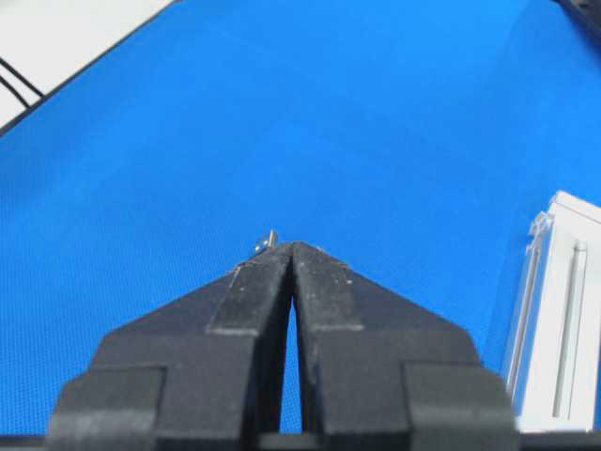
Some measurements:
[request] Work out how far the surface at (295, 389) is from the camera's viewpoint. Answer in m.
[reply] 0.251 metres or so.
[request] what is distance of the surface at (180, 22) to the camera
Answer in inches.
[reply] 15.9 inches, roughly.
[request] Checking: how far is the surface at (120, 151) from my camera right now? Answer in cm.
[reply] 31.7 centimetres from the camera.
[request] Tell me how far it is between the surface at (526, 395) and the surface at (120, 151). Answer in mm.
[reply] Somewhere around 224 millimetres.
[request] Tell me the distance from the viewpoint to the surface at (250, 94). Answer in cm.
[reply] Roughly 36.9 centimetres.
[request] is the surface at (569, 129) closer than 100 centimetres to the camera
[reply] Yes
